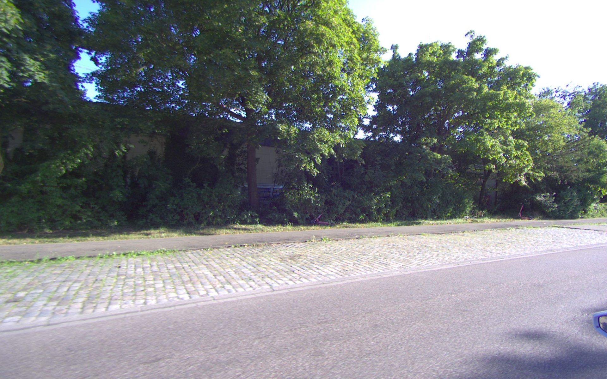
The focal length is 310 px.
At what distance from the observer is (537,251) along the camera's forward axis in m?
9.47

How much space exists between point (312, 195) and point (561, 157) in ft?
92.1

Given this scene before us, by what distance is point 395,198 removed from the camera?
18468 millimetres

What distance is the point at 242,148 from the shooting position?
17.0 meters

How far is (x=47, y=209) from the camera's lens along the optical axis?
10845 mm

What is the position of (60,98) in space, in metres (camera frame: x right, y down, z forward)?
(-7.74, -2.83, 9.84)

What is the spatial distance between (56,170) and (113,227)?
2907 mm

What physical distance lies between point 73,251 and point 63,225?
435 cm

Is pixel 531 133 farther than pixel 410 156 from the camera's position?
Yes

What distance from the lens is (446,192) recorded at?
2051 cm

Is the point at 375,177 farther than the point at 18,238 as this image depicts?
Yes

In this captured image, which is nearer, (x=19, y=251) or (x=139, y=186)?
(x=19, y=251)

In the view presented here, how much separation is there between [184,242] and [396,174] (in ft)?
42.4

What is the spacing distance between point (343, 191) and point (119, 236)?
1035cm

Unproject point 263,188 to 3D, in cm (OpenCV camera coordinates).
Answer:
(-274, -24, 2026)

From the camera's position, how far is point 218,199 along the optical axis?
45.0 feet

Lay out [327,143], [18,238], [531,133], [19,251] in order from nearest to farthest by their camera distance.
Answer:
[19,251] < [18,238] < [327,143] < [531,133]

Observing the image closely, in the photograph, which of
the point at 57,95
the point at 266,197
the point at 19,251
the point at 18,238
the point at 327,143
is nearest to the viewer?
the point at 19,251

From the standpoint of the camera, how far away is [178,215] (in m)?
13.0

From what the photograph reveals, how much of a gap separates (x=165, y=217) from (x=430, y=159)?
13.4m

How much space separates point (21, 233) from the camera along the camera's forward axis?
9746mm

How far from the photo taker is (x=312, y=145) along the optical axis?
500 inches

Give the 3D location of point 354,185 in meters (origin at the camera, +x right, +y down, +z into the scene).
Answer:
(2.82, -0.35, 18.11)
